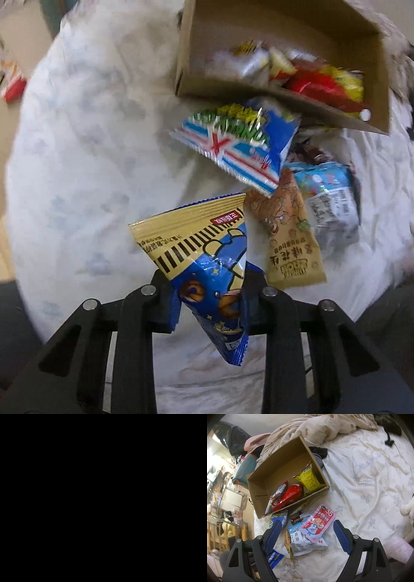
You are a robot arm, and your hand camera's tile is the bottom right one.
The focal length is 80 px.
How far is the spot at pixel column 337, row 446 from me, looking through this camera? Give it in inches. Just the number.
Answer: 11.8
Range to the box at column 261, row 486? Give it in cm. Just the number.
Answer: 34.0
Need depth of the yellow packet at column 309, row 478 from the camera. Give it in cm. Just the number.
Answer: 23.2
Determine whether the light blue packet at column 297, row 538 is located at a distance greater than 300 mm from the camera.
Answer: No.
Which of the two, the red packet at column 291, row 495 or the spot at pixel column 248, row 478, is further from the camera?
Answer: spot at pixel column 248, row 478
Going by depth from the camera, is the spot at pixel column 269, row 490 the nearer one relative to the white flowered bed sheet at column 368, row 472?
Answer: No.
